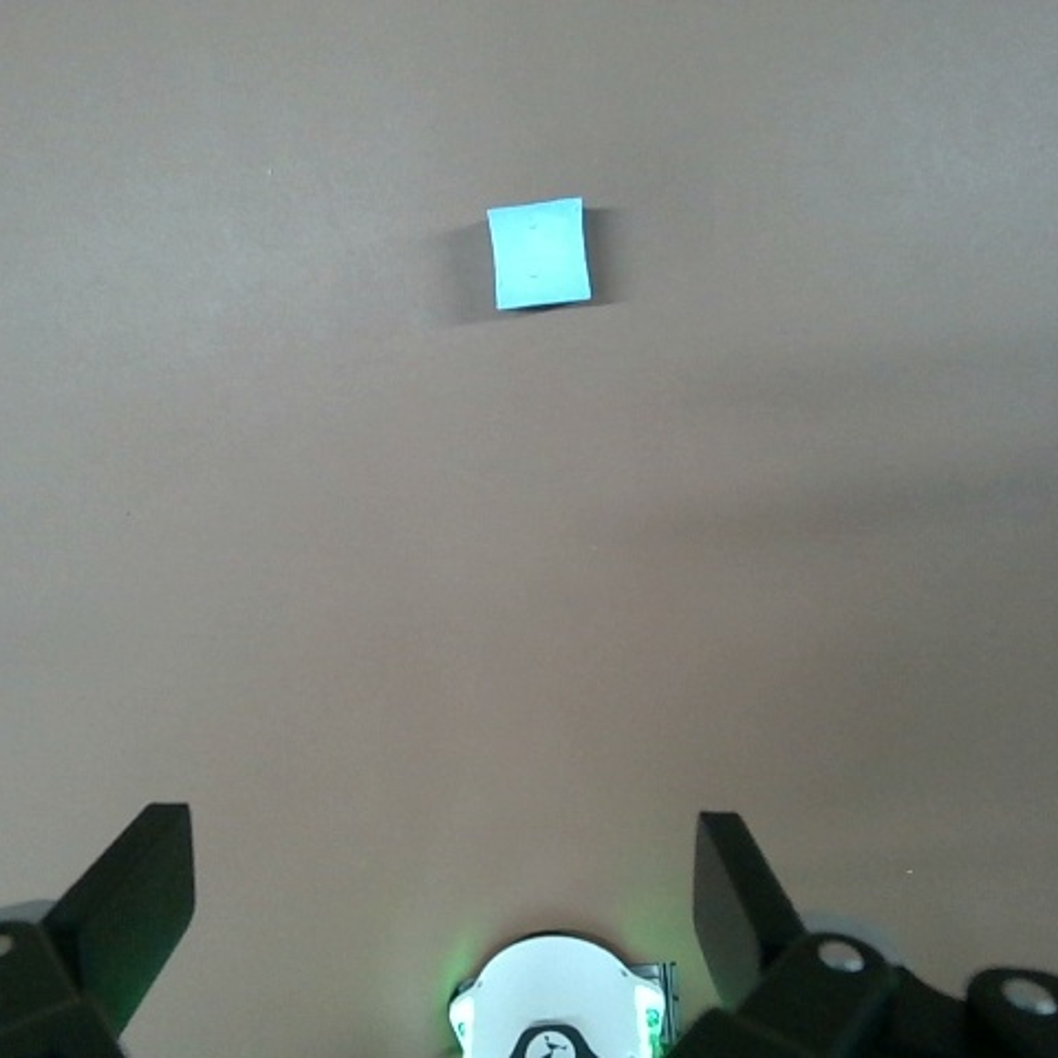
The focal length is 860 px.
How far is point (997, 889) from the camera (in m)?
0.706
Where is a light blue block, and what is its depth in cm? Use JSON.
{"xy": [538, 241], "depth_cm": 53.2}
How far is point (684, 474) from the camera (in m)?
0.627
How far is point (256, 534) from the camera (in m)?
0.653
